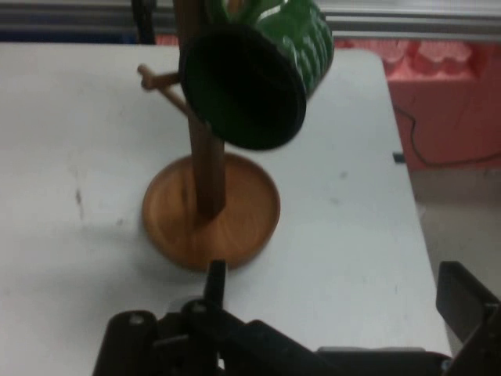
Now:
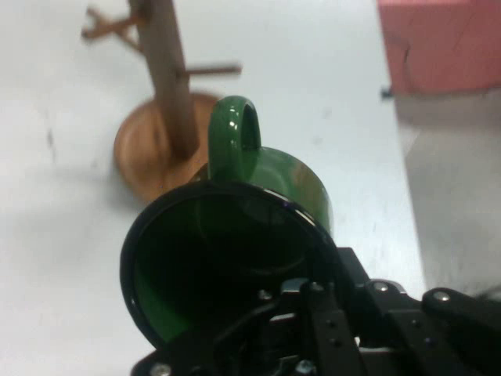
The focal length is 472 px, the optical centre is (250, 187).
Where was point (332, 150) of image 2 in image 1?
[352, 211]
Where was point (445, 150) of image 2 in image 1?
[452, 223]
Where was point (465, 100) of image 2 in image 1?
[469, 176]
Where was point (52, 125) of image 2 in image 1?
[82, 184]
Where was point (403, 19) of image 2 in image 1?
[407, 98]
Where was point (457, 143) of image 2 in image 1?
[464, 217]
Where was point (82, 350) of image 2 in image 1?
out of view
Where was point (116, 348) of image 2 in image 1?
out of view
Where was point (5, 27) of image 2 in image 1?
[40, 95]
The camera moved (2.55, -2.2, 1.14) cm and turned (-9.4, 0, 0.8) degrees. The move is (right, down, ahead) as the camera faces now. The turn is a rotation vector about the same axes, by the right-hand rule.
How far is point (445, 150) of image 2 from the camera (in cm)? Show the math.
In image 1: (452, 223)
Lens distortion: small
Without the rotation = (452, 223) rotated by (9.4, 0, -0.8) degrees = (452, 143)
Shift in x = 452 - 445 = 7 px, too small to triangulate
Depth by eye ~ 122.7 cm
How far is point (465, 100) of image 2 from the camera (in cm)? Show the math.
In image 1: (469, 176)
Lens distortion: small
Without the rotation = (469, 176) rotated by (9.4, 0, -0.8) degrees = (472, 94)
Shift in x = 472 - 465 = 7 px, too small to triangulate
Depth by eye ~ 131.4 cm
